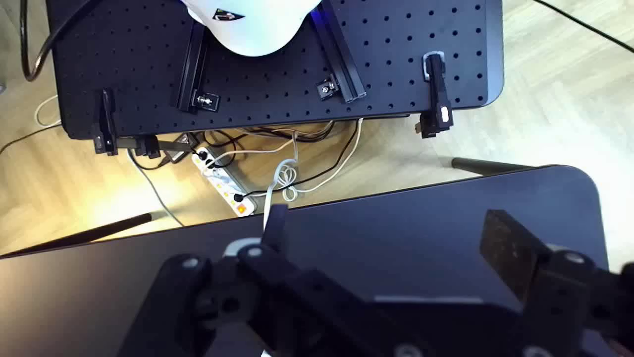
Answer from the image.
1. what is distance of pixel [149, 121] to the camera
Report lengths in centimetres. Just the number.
56.8
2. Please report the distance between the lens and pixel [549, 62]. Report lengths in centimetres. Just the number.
121.7
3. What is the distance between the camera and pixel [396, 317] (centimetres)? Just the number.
8.3
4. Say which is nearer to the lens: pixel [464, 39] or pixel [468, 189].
pixel [464, 39]
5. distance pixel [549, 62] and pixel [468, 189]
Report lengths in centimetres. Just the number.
93.0
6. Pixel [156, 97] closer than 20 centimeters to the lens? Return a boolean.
false
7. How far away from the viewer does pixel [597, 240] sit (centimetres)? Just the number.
55.0
